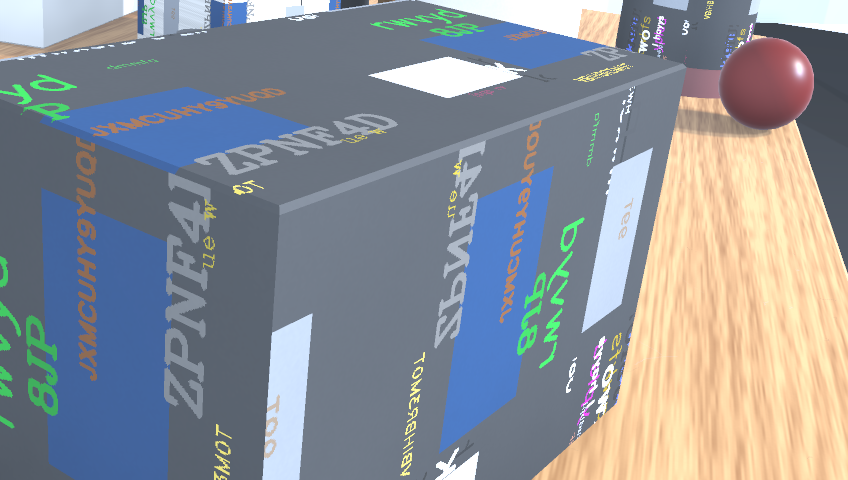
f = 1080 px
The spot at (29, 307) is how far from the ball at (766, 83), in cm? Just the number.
39.6
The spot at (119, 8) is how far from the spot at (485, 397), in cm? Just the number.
44.5
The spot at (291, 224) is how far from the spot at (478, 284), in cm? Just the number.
5.4
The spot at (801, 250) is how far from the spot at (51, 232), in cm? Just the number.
28.3
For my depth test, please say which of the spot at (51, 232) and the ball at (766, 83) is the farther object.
ball at (766, 83)
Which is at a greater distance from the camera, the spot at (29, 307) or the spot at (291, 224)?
spot at (29, 307)
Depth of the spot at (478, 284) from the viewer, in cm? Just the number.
17.6
